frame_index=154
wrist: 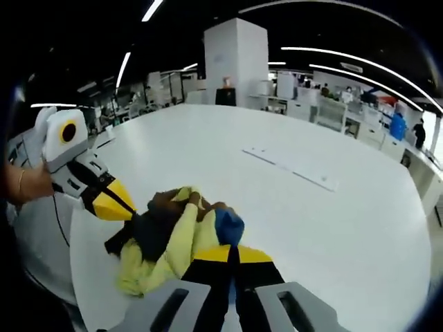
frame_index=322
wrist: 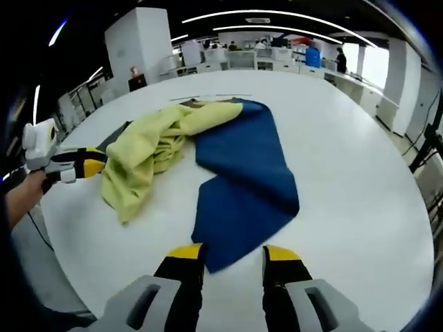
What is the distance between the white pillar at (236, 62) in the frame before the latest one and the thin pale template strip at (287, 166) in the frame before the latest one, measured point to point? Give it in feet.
It comes to 8.9 feet.
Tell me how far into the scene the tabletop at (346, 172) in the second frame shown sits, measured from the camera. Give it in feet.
0.5 feet.
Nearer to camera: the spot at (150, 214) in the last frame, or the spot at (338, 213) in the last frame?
Should be the spot at (338, 213) in the last frame.
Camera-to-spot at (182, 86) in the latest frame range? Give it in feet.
Somewhere near 1.9 feet.
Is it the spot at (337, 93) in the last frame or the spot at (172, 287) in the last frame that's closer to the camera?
Going with the spot at (172, 287) in the last frame.
